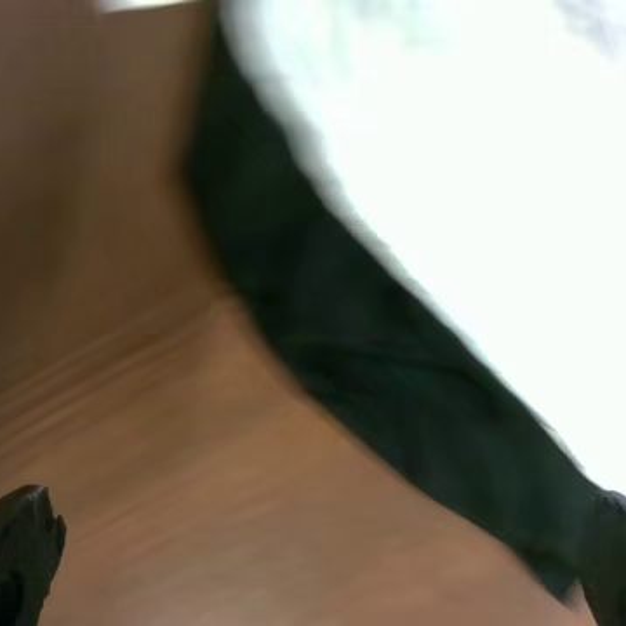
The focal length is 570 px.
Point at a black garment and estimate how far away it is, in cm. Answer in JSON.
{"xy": [374, 350], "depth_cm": 28.7}
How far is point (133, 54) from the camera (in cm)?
34.0
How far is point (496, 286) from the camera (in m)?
0.259
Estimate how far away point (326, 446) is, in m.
0.306
